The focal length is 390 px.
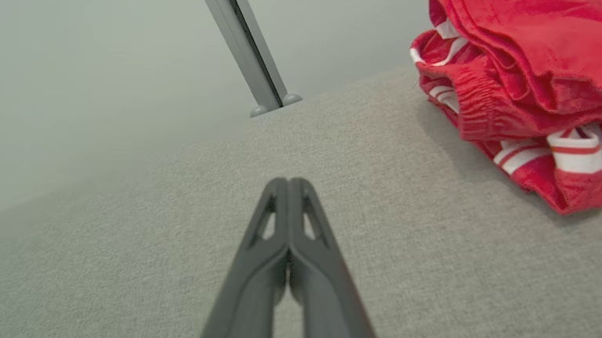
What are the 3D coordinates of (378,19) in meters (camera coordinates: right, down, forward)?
(0.132, -0.257, 0.660)

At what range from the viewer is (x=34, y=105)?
2.484 feet

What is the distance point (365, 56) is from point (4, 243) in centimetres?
61.0

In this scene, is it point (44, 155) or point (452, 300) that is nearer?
point (452, 300)

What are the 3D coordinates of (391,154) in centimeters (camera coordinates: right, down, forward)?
(7.0, -1.1, 29.8)

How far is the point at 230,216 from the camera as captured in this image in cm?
30.7

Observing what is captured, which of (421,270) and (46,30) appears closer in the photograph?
(421,270)

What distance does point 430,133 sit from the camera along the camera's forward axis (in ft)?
0.993

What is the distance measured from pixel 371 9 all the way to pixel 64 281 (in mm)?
589

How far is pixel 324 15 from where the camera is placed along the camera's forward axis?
2.158 feet

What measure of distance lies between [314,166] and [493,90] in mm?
149

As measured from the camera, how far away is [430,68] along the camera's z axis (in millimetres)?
256

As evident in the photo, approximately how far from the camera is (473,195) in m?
0.241

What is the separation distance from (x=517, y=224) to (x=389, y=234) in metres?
0.071

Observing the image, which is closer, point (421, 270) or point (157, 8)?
point (421, 270)

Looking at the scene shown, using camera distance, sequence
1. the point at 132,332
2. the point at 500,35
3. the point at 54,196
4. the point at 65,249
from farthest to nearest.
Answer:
1. the point at 54,196
2. the point at 65,249
3. the point at 132,332
4. the point at 500,35

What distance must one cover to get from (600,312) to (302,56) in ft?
2.006

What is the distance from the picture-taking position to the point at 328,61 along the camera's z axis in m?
0.706

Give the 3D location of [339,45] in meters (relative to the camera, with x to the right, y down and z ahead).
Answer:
(0.068, -0.221, 0.690)

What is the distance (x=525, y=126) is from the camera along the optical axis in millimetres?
207

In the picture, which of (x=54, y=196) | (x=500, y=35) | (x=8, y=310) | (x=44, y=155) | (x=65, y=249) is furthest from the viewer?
(x=44, y=155)

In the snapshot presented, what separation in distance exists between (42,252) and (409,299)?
36.4 centimetres

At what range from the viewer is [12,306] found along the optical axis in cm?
32.2
